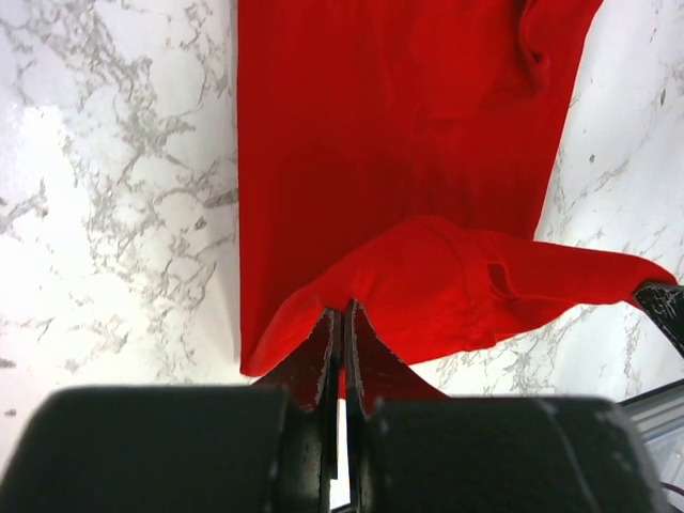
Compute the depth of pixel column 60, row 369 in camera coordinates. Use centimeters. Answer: That's 23.4 centimeters.
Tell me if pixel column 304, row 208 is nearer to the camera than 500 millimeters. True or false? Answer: True.
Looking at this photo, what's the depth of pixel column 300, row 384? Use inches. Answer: 3.0 inches from the camera.
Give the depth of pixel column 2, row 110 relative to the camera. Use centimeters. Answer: That's 18.1 centimeters.
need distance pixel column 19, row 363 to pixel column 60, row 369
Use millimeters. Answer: Estimated: 19 millimeters.
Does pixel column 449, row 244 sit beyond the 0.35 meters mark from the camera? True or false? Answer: False.
